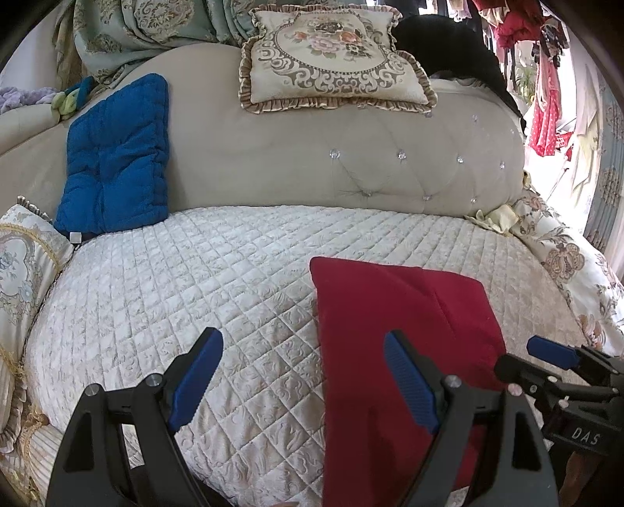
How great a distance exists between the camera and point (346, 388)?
15.8 centimetres

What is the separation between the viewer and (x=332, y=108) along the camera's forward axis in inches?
17.96

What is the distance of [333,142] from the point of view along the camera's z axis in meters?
0.485

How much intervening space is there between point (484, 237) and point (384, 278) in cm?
39.9

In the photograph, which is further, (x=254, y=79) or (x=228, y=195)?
(x=228, y=195)

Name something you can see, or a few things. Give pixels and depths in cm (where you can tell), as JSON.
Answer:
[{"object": "tufted beige headboard", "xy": [312, 164], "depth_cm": 51.5}, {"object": "patterned pillow", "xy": [332, 59]}, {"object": "blue cushion", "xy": [117, 156], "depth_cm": 44.5}]

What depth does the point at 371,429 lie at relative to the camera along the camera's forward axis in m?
0.132

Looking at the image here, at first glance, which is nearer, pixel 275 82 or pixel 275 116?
pixel 275 82

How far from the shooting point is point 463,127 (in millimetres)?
417

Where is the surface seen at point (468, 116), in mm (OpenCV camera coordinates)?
(428, -385, 410)

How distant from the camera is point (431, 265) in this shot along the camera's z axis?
36.2cm

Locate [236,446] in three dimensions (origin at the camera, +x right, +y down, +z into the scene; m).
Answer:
(-0.059, 0.160, 0.162)

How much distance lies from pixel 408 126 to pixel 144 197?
0.649m

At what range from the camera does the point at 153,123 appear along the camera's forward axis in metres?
0.436

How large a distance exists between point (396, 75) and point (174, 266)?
2.027ft

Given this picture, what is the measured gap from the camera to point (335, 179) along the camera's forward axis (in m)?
0.521

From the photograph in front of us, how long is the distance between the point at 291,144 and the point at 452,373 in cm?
52.7
